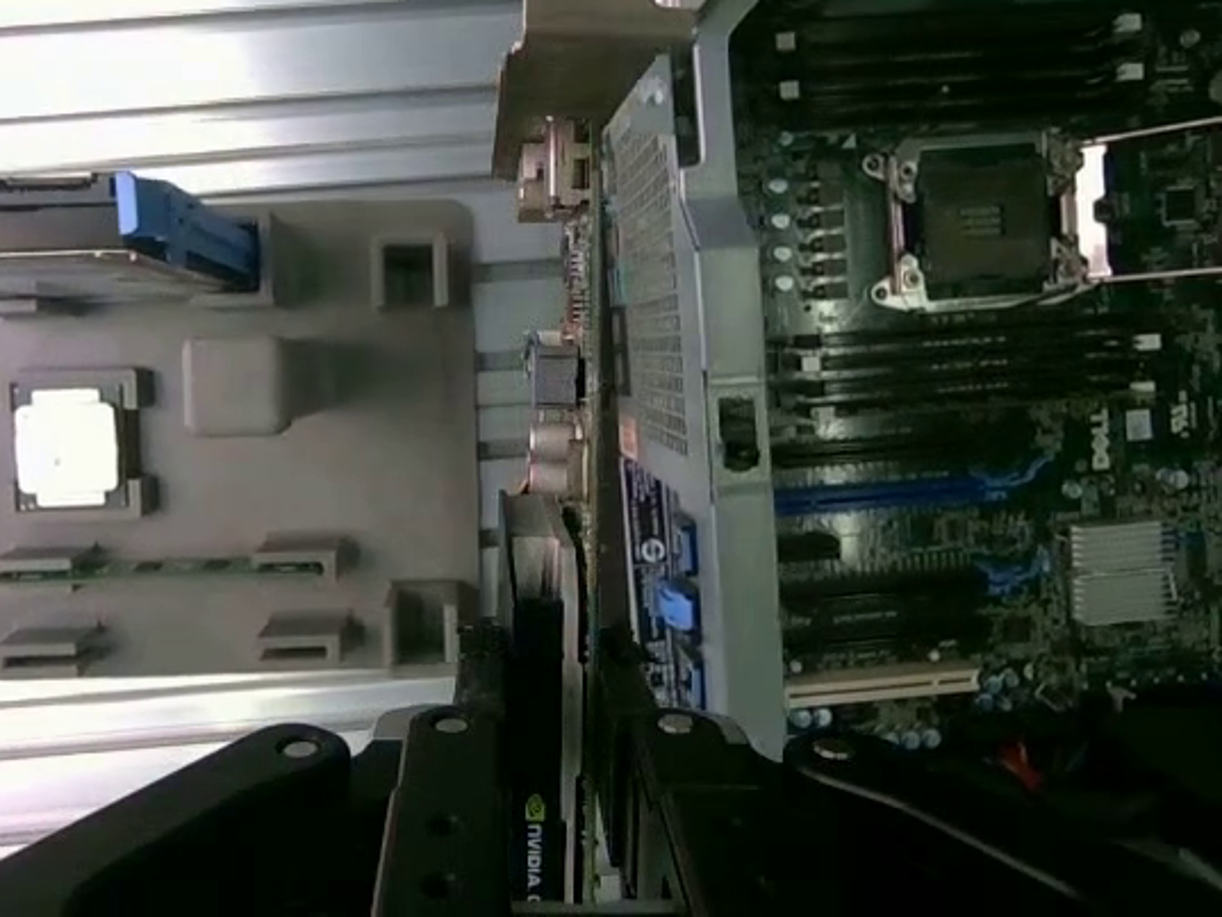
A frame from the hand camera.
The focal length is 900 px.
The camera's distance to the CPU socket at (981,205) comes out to 0.39 meters.
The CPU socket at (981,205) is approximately 0.08 meters in width.
